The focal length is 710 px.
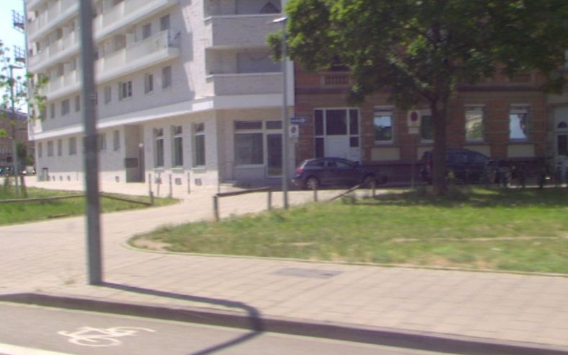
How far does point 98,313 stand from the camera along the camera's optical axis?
26.1 feet

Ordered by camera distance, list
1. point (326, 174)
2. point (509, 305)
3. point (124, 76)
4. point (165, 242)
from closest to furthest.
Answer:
point (509, 305) < point (165, 242) < point (326, 174) < point (124, 76)

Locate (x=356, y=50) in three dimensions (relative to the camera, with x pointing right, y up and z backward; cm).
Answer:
(254, 426, -2476)

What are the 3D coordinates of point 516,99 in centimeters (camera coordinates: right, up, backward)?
(1201, 388, -3651)

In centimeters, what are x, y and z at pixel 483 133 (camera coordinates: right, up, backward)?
(1031, 220, -3654)

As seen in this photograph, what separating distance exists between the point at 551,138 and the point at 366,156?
9.77 metres

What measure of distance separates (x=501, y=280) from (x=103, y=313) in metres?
4.60

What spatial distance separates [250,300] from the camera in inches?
301

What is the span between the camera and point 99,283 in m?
8.94

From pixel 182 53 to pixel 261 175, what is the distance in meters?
7.91

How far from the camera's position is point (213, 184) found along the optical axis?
121 ft

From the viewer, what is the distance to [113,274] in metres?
9.70

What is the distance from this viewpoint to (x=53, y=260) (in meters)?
11.2

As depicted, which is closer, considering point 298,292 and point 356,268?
point 298,292

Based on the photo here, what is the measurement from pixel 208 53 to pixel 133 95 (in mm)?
10386

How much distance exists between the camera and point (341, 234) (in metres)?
13.0

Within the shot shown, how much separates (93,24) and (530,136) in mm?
31705

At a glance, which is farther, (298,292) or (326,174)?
(326,174)

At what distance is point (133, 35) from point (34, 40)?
25.2 metres

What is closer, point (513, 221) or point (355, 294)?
point (355, 294)

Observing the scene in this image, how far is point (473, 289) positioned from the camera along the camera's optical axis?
783 cm

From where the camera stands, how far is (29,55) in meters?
68.1

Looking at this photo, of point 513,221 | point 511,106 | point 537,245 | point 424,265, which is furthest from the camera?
point 511,106
